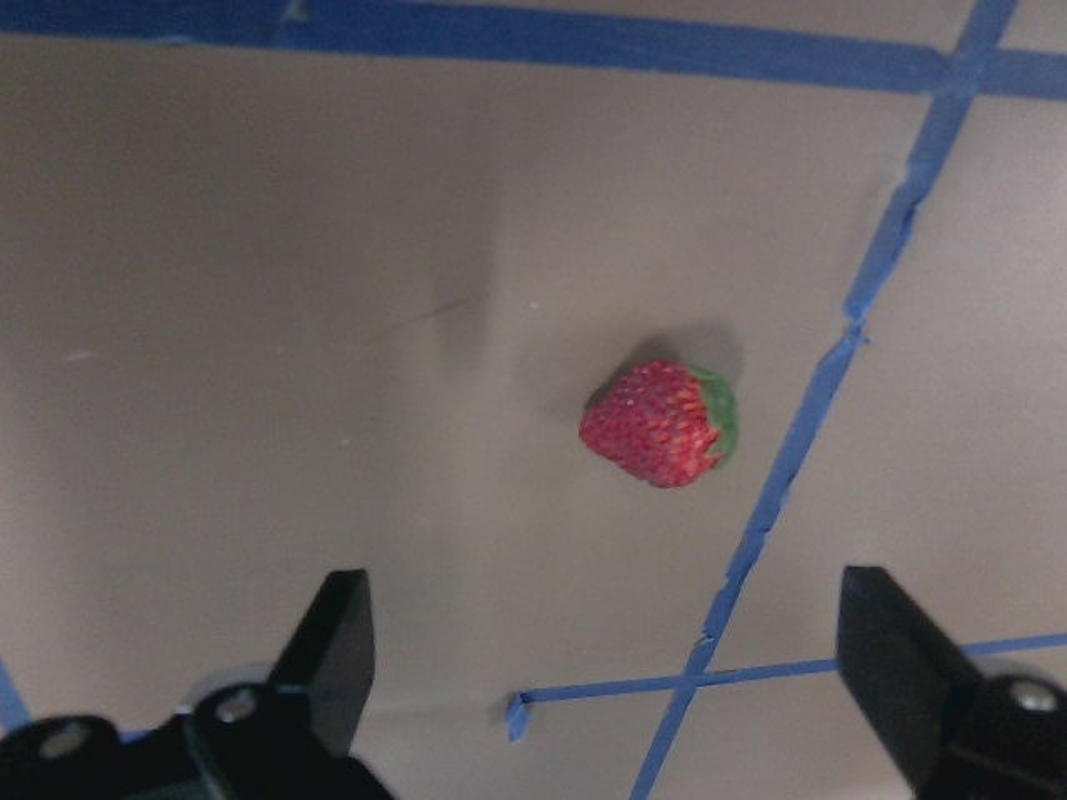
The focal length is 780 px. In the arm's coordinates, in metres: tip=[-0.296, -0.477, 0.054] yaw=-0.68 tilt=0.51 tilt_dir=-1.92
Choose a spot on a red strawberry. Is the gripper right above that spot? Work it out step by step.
Red strawberry: pixel (664, 424)
Spot straight below the gripper: (552, 404)
Error right in the image ~ 0.023 m
Error up in the image ~ 0.010 m (measured parallel to the ground, though from here the point appears below the landing spot)
Image right, in the arm's axes = (cos(yaw), sin(yaw)) = (cos(-0.68), sin(-0.68)) = (0.778, -0.629)
Image up, in the arm's axes = (-sin(yaw), cos(yaw)) = (0.629, 0.778)
Move = error right * image right + error up * image up = 0.023 * (0.778, -0.629) + 0.010 * (0.629, 0.778) = (0.024, -0.007) m
Goal = tip + move = (-0.296, -0.477) + (0.024, -0.007) = (-0.272, -0.484) m
Distance to move = sqrt(0.024**2 + (-0.007)**2) = 0.025 m
Lined up (within 0.02 m)? 0.025 >= 0.02, so no
